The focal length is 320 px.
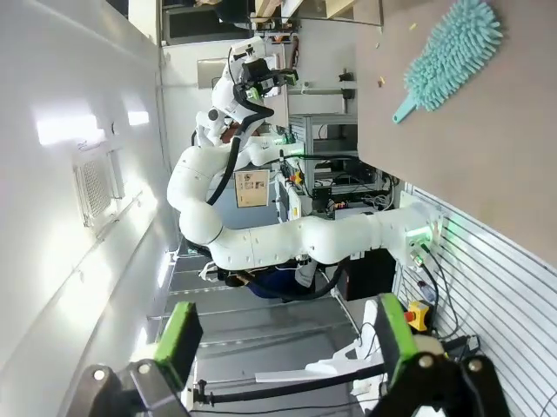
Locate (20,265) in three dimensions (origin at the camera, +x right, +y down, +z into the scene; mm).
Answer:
(-1613, 317, 1473)

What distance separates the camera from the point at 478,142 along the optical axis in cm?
47.8

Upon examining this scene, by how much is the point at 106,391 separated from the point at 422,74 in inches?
26.77

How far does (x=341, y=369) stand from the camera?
2.954 ft

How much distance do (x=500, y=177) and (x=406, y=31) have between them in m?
0.421

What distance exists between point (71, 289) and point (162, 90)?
3.549 meters

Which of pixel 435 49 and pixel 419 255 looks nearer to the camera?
pixel 435 49

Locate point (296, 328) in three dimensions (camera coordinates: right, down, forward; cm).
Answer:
(21.2, 140.8, 370.6)

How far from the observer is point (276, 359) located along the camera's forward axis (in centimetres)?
331.6

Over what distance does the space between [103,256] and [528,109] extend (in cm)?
306.7

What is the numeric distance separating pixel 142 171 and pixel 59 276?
6.849 feet

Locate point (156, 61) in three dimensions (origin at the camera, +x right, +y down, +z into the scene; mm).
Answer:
(-1912, -2390, 4247)

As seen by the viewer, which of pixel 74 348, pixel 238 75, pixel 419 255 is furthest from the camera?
pixel 74 348

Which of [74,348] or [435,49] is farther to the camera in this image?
[74,348]

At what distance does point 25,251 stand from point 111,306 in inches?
51.86

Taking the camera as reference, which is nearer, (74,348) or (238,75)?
(238,75)

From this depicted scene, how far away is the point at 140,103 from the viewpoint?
3.712 metres

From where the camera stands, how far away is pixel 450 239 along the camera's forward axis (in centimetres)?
78.2

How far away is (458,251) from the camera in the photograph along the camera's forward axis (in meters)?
0.753

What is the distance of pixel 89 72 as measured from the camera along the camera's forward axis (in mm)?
2414

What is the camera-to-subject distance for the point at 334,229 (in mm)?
810

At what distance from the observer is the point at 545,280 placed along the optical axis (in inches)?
17.97

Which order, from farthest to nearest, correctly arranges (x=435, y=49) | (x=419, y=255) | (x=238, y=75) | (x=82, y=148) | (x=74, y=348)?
(x=82, y=148), (x=74, y=348), (x=419, y=255), (x=238, y=75), (x=435, y=49)
